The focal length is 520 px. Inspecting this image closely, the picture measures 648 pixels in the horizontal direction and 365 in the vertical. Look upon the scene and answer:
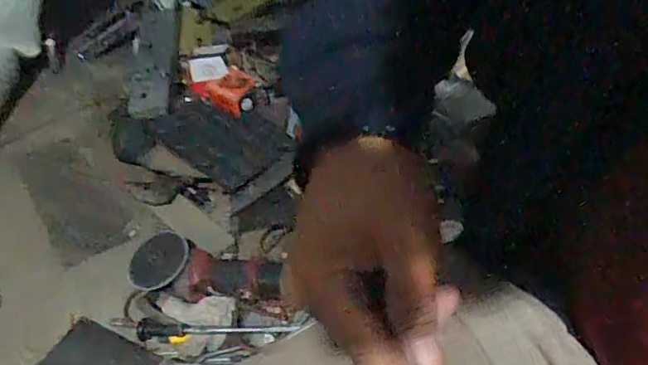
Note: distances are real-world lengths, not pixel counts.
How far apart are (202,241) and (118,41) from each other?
1.389 feet

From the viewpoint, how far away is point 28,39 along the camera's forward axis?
1003 millimetres

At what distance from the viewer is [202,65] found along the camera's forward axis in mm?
943

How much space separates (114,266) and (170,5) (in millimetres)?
491

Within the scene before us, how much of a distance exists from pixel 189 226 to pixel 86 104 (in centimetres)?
36.7

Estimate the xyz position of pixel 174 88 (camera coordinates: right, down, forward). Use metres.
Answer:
(-0.279, -0.176, 0.977)

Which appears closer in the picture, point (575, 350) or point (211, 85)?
point (575, 350)

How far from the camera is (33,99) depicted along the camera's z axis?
0.98 metres

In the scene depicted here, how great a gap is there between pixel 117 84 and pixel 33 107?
0.524 ft

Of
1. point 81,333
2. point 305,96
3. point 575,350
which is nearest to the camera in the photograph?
point 575,350

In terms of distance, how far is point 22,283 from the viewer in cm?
78.6

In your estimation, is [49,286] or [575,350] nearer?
[575,350]

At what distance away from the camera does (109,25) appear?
3.207 feet

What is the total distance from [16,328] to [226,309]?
1.021 feet

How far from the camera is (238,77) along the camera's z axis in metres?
0.97

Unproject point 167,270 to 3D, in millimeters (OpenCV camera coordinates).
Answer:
(-227, 127, 760)

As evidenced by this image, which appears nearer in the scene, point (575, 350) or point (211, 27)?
point (575, 350)

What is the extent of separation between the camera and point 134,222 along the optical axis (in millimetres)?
864

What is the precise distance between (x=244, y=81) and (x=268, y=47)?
81 millimetres

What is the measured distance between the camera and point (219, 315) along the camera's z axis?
0.75 meters

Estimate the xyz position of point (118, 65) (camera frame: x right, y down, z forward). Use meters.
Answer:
(-0.396, -0.226, 1.007)

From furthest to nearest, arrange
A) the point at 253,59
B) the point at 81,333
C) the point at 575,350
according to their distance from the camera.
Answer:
the point at 253,59 > the point at 81,333 > the point at 575,350

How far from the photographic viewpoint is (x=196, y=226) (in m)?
0.90
